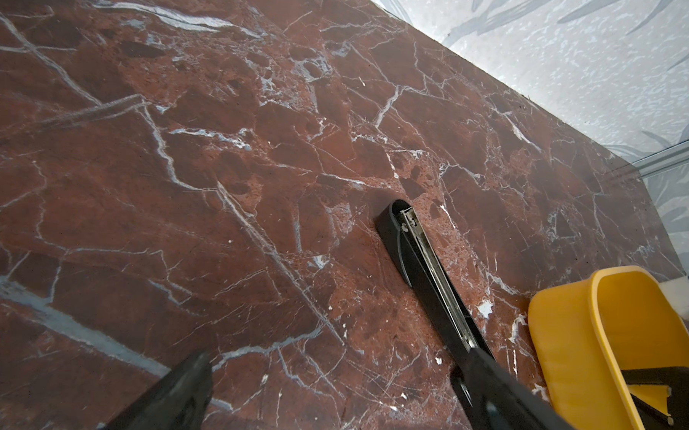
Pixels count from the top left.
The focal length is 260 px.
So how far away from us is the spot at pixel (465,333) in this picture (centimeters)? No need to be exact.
20
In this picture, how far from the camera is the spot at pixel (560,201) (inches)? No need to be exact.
16
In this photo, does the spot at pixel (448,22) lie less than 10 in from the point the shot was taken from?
No
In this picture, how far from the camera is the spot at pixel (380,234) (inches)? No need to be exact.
9
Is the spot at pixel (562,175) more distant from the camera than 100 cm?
No
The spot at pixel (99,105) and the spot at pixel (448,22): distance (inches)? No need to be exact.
18
